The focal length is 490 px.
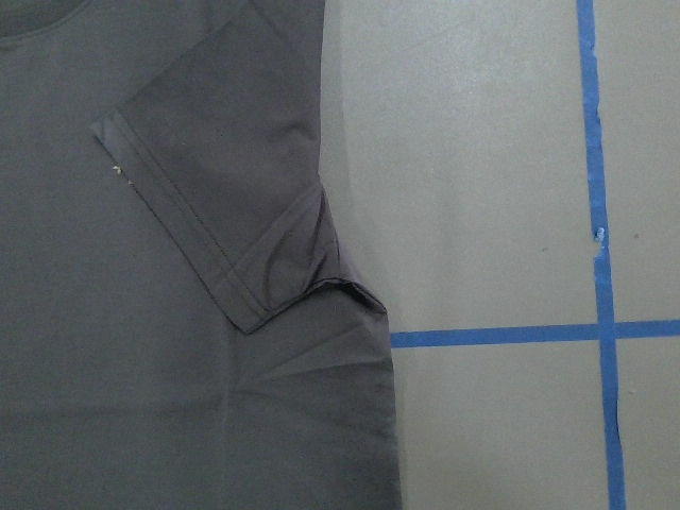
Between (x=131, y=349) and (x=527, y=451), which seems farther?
(x=131, y=349)

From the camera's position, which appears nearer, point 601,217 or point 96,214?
point 601,217

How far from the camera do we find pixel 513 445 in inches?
11.88

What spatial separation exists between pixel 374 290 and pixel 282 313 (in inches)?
2.39

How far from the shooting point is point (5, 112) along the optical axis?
0.336 m

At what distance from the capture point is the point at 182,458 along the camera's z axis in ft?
1.037

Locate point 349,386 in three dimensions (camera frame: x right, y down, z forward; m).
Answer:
(0.005, 0.083, 0.309)

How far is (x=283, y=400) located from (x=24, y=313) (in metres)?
0.184

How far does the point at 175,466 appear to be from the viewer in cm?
31.6

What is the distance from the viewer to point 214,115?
323 millimetres

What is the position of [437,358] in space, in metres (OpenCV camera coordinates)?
(0.060, 0.066, 0.308)

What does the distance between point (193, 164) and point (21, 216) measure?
0.409 ft

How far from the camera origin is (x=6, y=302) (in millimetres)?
330

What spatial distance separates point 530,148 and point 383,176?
9.4 centimetres

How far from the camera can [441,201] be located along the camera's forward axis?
31.1 centimetres

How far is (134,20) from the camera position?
331mm

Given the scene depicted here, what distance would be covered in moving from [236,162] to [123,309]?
0.122 meters

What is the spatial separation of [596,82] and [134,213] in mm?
307

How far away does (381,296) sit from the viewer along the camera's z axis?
1.025 ft

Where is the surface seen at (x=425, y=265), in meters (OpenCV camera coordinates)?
(0.053, 0.007, 0.311)
